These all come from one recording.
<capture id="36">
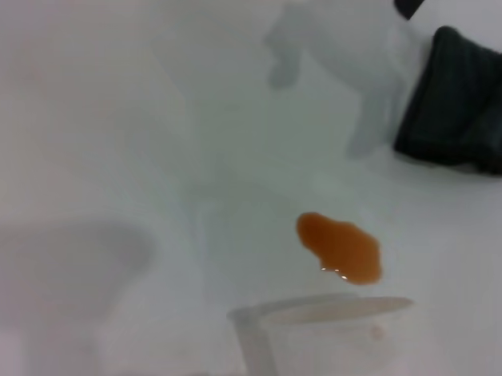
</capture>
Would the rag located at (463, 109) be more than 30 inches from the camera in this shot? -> No.
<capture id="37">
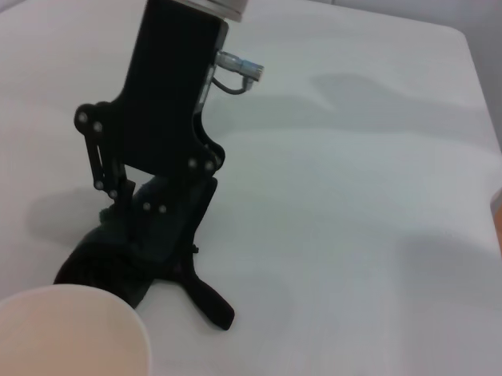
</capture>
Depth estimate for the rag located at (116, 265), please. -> 10.9 inches.
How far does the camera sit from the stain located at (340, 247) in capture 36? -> 11.1 inches.
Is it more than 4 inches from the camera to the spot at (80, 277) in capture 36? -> Yes.
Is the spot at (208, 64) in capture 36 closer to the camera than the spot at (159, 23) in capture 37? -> No.
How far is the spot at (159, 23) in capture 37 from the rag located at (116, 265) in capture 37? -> 5.3 inches.
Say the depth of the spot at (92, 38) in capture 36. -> 11.2 inches.
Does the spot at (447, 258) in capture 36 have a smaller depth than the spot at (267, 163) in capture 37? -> Yes.
